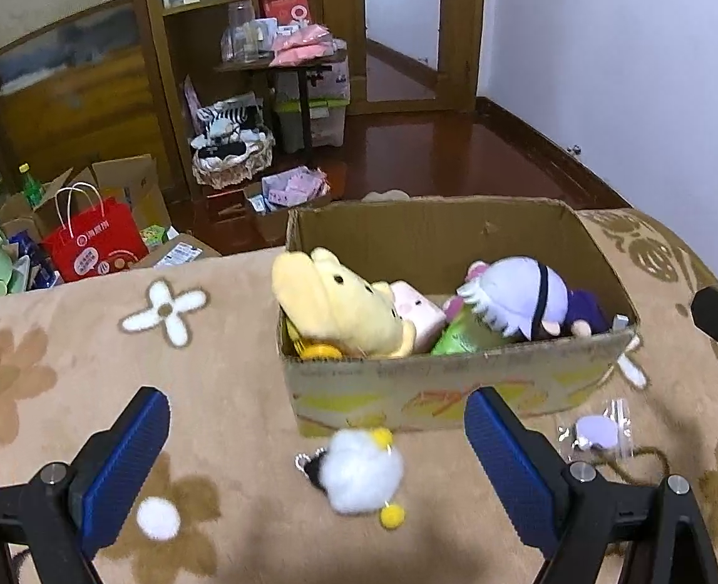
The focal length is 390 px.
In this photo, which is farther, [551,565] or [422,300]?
[422,300]

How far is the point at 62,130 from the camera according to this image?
97.1 centimetres

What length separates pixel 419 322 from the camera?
28.7cm

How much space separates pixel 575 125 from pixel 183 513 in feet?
5.895

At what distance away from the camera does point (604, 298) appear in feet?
0.849

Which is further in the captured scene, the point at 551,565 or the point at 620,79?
the point at 620,79

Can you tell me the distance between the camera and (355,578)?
20.3cm

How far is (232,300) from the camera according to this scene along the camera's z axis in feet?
1.206

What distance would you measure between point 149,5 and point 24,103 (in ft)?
1.951

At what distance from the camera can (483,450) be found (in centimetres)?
9.9

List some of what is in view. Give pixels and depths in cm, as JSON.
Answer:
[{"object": "white fluffy chick keychain", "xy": [364, 470], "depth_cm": 21.8}, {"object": "cardboard box", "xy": [449, 398], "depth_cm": 24.3}, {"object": "red paper bag", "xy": [95, 248], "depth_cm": 75.5}, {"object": "purple-haired doll", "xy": [524, 295], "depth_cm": 22.7}, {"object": "yellow bear plush", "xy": [330, 307], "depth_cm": 21.5}, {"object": "flowered beige blanket", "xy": [10, 376], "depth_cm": 28.3}]

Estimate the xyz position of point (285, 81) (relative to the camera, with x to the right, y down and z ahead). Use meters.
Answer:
(-0.267, -0.810, 1.310)

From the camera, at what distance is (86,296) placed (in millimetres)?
368

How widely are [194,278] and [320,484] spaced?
0.253m

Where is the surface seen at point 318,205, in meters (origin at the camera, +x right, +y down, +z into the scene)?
(-0.117, -0.259, 1.132)

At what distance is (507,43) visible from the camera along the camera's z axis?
1578 millimetres

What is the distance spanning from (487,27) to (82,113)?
6.420 feet
